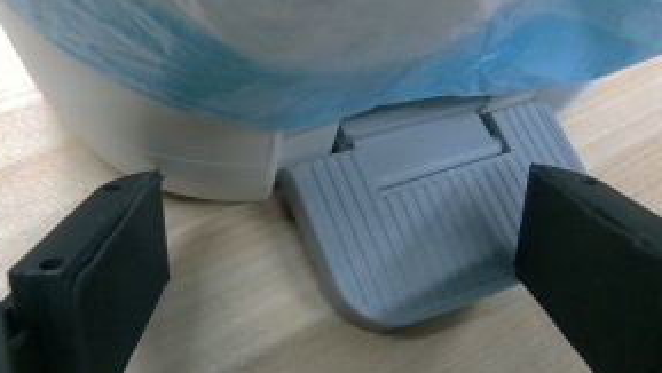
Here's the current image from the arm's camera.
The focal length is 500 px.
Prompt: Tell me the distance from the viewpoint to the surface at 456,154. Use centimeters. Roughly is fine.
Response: Maybe 11 centimeters.

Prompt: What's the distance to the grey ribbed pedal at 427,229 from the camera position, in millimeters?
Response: Somewhere near 98 millimeters.

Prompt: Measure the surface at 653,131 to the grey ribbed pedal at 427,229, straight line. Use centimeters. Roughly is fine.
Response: They're about 10 centimeters apart.

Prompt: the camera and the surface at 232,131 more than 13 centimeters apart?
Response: no

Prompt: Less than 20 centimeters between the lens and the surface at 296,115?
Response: yes

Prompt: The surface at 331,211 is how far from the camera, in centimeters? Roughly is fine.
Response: It's 10 centimeters away.

